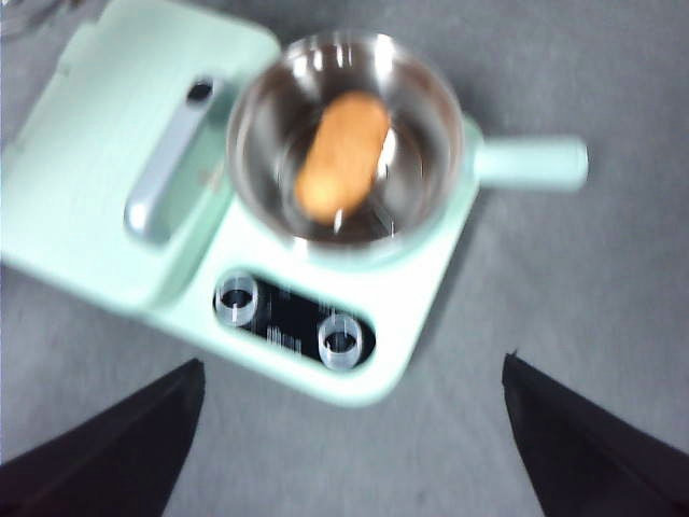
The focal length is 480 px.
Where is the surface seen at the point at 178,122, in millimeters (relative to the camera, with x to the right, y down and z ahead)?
(-124, -95, 345)

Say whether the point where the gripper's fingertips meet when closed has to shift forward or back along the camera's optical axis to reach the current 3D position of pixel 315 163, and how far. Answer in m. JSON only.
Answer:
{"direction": "forward", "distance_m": 0.195}

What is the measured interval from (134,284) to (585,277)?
1.218 ft

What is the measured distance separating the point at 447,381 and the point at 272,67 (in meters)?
0.284

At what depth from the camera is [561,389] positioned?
0.336 ft

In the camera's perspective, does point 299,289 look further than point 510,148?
Yes

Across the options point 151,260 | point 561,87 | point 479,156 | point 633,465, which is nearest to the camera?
point 633,465

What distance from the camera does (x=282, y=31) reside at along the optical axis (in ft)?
1.636

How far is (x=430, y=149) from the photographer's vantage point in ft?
1.021

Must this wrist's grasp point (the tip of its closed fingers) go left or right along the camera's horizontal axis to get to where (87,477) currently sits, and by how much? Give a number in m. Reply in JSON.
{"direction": "left", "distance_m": 0.043}

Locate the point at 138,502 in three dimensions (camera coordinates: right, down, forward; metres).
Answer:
(-0.041, 0.047, 0.092)

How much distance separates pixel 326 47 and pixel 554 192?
0.813 feet

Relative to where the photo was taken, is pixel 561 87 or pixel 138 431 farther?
pixel 561 87

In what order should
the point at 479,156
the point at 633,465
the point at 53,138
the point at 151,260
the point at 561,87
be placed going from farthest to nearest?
the point at 561,87
the point at 53,138
the point at 151,260
the point at 479,156
the point at 633,465

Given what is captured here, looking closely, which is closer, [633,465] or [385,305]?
[633,465]

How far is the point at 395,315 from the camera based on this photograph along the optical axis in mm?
378

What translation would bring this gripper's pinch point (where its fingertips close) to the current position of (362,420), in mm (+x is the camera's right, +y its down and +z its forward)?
(7, 111, 293)

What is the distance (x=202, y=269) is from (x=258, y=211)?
0.359ft

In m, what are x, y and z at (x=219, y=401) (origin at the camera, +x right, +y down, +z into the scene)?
(-0.118, 0.127, 0.429)

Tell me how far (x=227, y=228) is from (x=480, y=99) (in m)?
0.267

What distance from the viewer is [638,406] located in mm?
400

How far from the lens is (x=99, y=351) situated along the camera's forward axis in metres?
0.447

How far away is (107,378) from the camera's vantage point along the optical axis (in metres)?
0.441

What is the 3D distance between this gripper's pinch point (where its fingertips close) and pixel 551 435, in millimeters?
47

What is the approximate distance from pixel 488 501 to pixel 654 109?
378 mm

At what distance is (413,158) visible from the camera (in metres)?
0.319

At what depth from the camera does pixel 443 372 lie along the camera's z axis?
419mm
